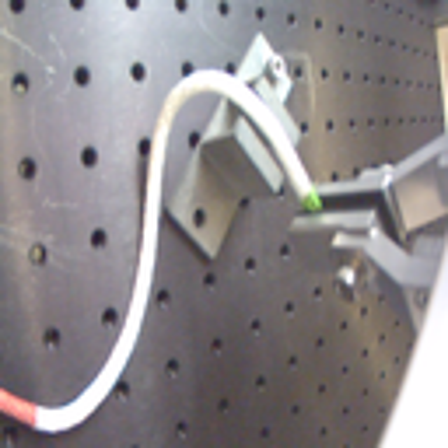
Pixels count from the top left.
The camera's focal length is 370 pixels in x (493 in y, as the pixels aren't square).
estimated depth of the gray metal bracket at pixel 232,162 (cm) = 16
